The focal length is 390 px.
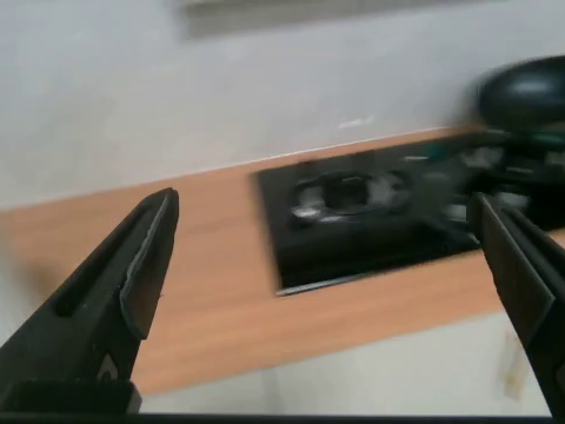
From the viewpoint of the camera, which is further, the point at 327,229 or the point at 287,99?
the point at 287,99

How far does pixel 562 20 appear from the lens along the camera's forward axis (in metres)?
0.982

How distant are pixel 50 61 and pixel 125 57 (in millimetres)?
145

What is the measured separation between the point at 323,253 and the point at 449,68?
2.307 feet

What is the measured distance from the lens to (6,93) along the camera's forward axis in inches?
31.72

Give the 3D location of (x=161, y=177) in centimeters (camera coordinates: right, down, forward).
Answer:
(-30.3, -8.8, 97.5)

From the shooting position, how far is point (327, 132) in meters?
1.011

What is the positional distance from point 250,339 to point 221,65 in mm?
626

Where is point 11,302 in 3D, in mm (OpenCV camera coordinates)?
(-319, 106, 460)

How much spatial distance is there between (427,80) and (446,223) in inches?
20.98

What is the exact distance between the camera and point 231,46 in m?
0.844

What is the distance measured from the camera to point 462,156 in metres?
0.782

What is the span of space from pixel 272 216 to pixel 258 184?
0.396 ft

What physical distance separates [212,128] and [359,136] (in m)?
0.392

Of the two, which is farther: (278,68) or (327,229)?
(278,68)

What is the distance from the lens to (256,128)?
963mm

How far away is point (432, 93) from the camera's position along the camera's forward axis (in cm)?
101.8

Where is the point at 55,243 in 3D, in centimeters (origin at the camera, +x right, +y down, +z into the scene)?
(-40.6, 5.6, 70.0)

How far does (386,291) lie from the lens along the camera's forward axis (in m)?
0.520

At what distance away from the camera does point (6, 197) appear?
91.4cm

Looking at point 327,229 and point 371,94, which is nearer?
point 327,229
